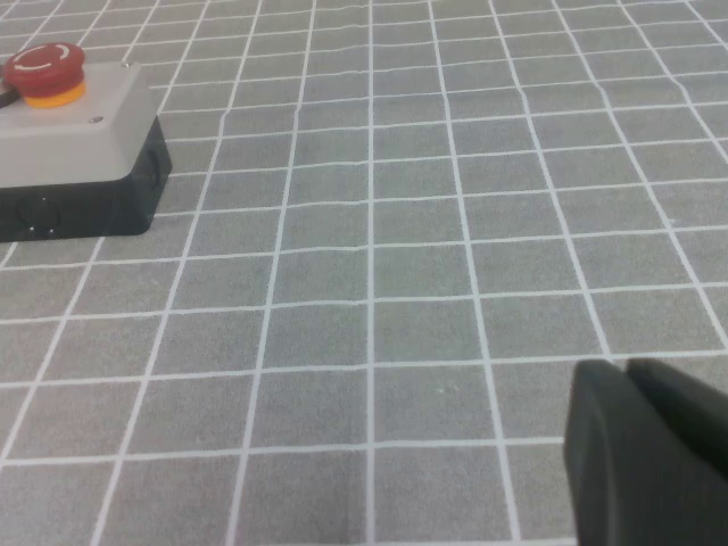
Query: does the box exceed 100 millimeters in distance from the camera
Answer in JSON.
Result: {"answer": true}
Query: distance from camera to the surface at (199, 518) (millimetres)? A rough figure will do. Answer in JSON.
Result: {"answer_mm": 244}
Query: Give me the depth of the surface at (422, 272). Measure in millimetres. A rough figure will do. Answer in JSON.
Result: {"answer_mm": 327}
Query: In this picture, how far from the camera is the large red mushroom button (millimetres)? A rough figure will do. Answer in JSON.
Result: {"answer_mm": 328}
